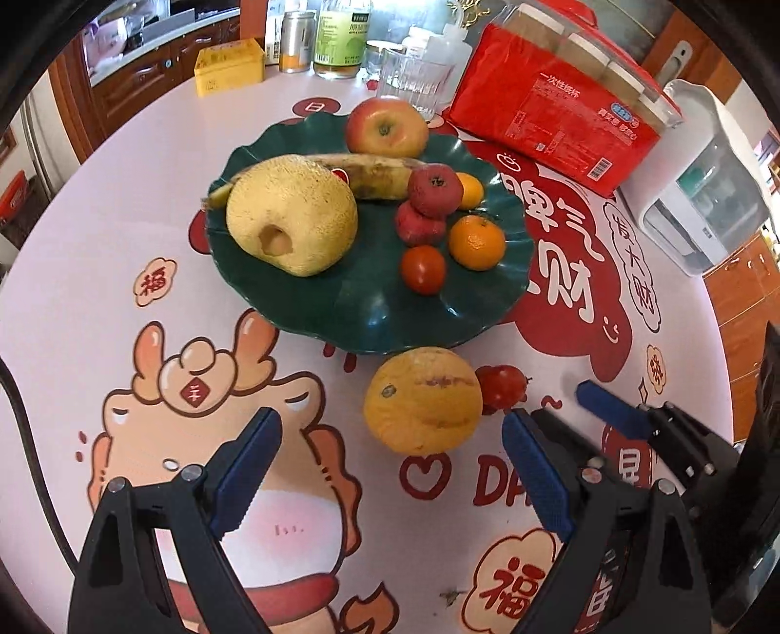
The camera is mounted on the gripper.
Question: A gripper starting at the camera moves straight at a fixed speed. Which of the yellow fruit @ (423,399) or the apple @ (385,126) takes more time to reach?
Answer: the apple

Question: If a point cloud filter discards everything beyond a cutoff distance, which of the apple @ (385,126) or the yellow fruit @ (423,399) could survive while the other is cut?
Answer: the yellow fruit

